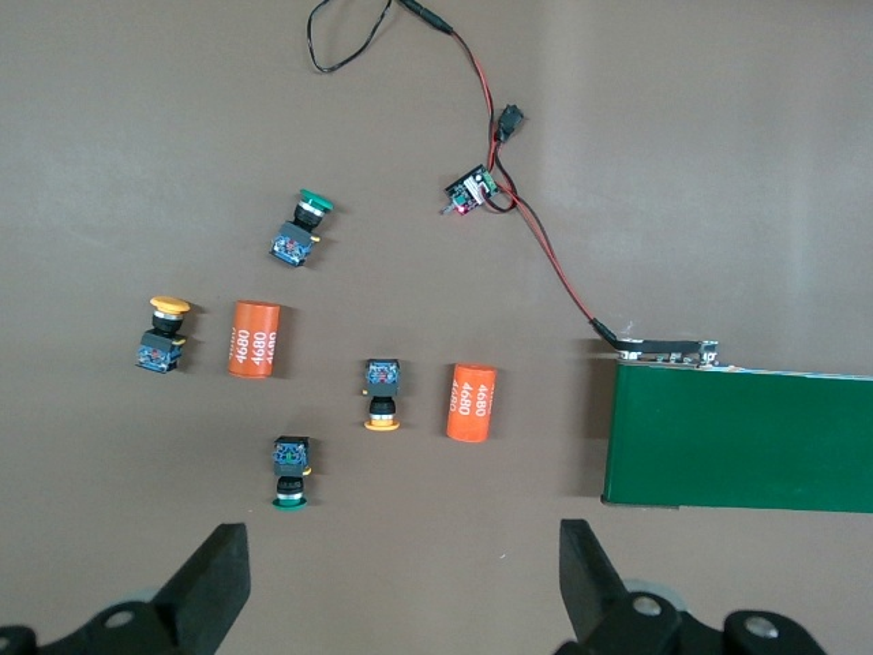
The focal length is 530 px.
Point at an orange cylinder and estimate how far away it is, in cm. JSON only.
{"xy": [474, 381], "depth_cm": 56.8}
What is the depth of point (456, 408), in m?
0.577
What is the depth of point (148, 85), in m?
0.562
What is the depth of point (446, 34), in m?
0.567
